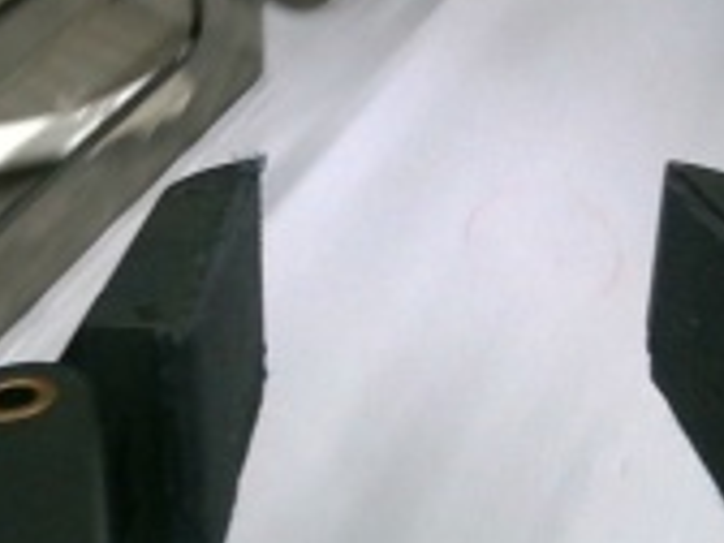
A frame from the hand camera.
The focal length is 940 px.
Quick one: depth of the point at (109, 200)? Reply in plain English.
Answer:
Relative to the camera, the point at (109, 200) sits at a depth of 227 millimetres.
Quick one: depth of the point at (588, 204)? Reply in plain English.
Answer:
Relative to the camera, the point at (588, 204) sits at a depth of 247 millimetres.
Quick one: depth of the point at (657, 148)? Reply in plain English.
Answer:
Relative to the camera, the point at (657, 148) sits at a depth of 261 millimetres.
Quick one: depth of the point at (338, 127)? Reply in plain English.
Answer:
Relative to the camera, the point at (338, 127) sits at a depth of 262 millimetres.
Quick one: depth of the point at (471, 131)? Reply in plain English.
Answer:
Relative to the camera, the point at (471, 131) sits at a depth of 264 millimetres.
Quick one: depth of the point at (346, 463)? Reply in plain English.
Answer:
Relative to the camera, the point at (346, 463) sits at a depth of 200 millimetres.
